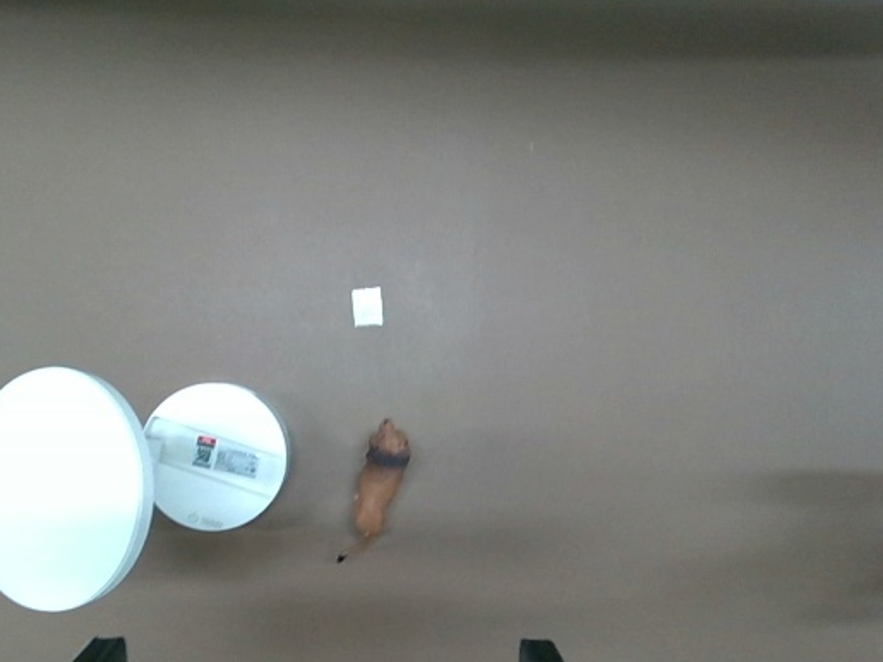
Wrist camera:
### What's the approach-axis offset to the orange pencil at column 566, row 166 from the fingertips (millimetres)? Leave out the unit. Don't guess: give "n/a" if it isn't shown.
n/a

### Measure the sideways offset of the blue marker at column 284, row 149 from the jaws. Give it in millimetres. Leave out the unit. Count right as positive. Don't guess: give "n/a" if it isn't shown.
n/a

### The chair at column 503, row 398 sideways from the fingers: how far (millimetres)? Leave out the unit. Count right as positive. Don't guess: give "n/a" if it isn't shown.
n/a

